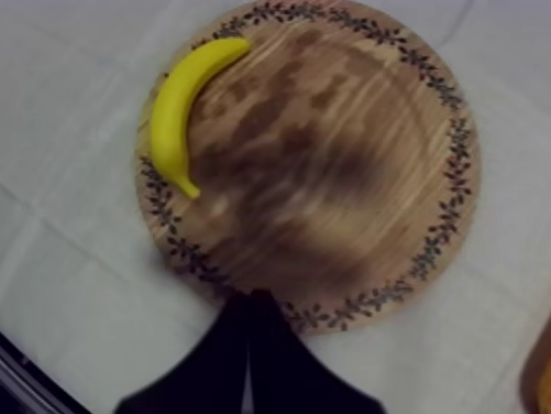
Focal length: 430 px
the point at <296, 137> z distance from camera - 15 in
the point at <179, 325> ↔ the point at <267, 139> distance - 7 in
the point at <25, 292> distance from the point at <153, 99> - 9 in
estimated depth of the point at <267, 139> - 15 in
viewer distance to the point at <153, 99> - 15 in
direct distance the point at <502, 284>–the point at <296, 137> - 9 in
